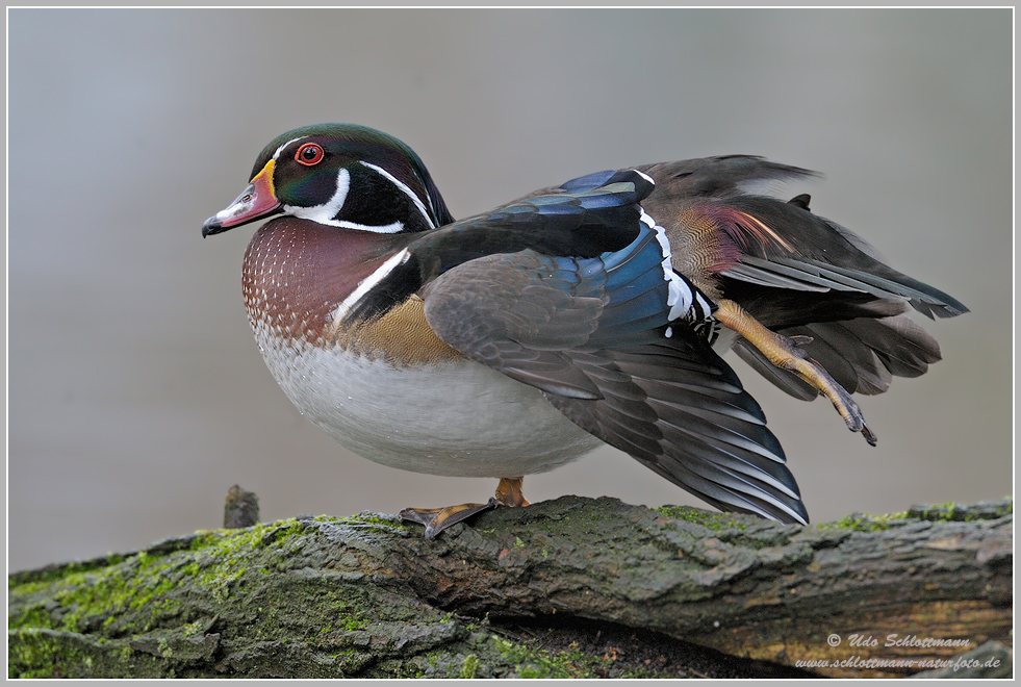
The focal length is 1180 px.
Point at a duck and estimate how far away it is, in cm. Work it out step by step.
Pixel: (566, 316)
Endpoints: (244, 285), (936, 353)
Span in pixels = √((936 − 244)² + (353 − 285)²) = 695 px
Real span ≈ 33.8 cm
Distance = focal length × real span / span in pixels = 1180 × 33.8 / 695 = 57.4 cm
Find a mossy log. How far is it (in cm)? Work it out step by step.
Pixel: (526, 599)
Endpoints: (8, 613), (1006, 584)
Span in pixels = √((1006 − 8)² + (613 − 584)²) = 998 px
Real span ≈ 49.4 cm
Distance = focal length × real span / span in pixels = 1180 × 49.4 / 998 = 58.4 cm
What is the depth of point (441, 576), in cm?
60.7
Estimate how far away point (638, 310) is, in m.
0.540
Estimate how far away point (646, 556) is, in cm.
55.2
